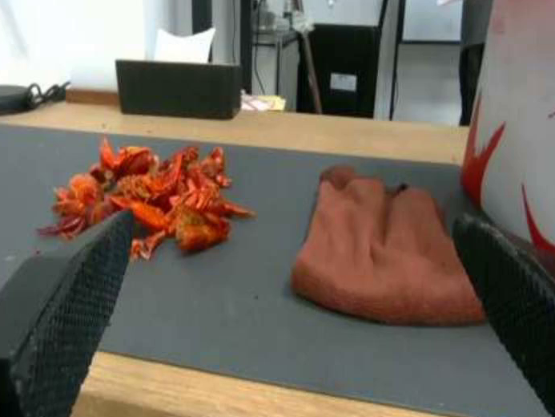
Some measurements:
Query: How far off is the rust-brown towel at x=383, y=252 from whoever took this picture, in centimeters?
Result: It's roughly 31.3 cm from the lens.
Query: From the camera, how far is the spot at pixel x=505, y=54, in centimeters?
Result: Depth: 34.9 cm.
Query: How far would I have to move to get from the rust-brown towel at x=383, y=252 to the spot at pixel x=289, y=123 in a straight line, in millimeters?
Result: The distance is about 489 mm.
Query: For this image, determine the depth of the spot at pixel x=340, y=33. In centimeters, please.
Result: Its depth is about 268.8 cm.
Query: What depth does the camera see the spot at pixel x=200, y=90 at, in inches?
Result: Maybe 29.4 in.
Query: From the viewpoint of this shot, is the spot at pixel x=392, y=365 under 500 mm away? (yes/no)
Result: Yes.
